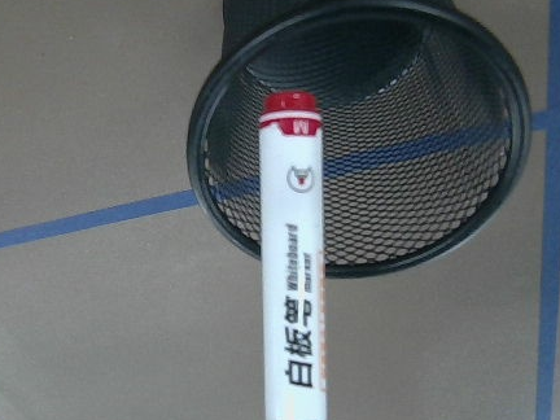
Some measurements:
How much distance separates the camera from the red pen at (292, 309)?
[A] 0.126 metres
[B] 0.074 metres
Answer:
A
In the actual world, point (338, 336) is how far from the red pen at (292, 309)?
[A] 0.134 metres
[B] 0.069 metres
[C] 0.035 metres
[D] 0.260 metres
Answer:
D
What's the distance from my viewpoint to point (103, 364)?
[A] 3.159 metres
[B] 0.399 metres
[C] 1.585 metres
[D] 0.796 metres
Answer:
B
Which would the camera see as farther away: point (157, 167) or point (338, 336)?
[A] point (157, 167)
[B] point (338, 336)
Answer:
B
